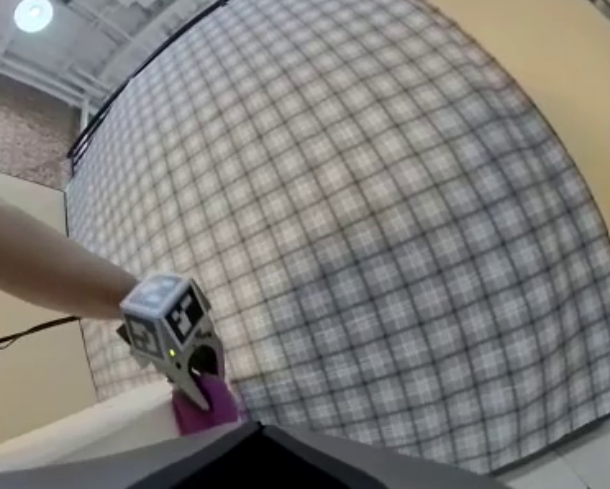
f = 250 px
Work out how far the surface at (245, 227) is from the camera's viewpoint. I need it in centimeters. 60.2 cm.
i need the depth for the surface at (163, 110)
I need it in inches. Roughly 31.8 in from the viewpoint.
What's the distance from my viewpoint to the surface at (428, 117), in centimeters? About 53.8 cm.
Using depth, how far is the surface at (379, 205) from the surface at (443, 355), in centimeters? roughly 32.5 cm
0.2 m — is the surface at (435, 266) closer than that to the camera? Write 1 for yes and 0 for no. 0
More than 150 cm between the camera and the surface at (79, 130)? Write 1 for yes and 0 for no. 1
